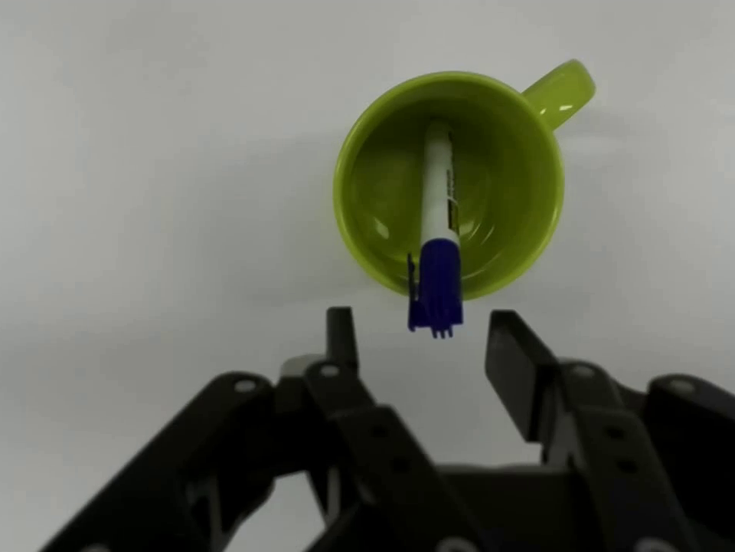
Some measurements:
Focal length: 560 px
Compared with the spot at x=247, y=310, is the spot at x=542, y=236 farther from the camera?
no
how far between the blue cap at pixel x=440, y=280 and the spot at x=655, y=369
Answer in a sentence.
The distance separating the blue cap at pixel x=440, y=280 and the spot at x=655, y=369 is roughly 0.186 meters.
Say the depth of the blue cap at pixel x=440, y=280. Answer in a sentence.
The blue cap at pixel x=440, y=280 has a depth from the camera of 0.210 meters.
